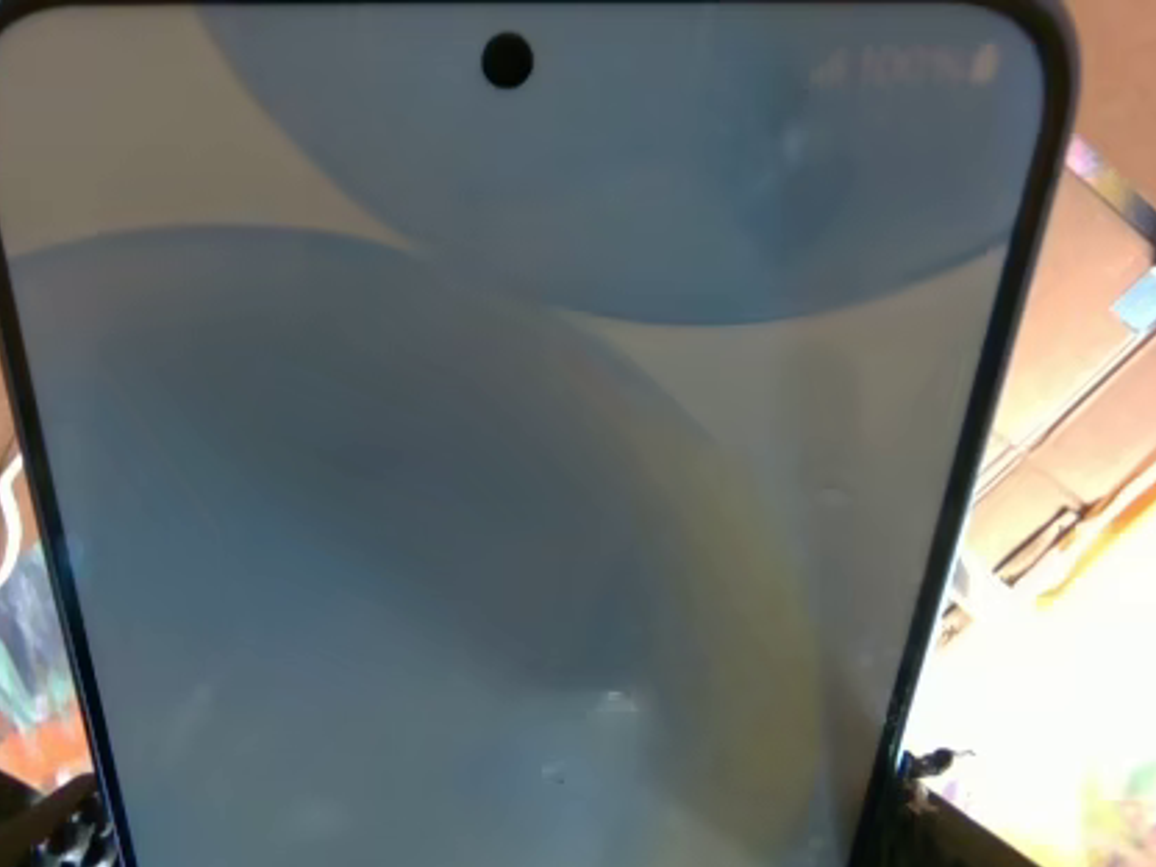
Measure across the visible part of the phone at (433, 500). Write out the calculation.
Physical size ≈ 7.7 cm
Edge pixels: (34, 500), (965, 500)
Size in the image = 965 − 34 = 931 px
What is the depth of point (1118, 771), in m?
1.093
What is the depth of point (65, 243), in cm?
6.7
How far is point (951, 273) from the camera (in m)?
0.065
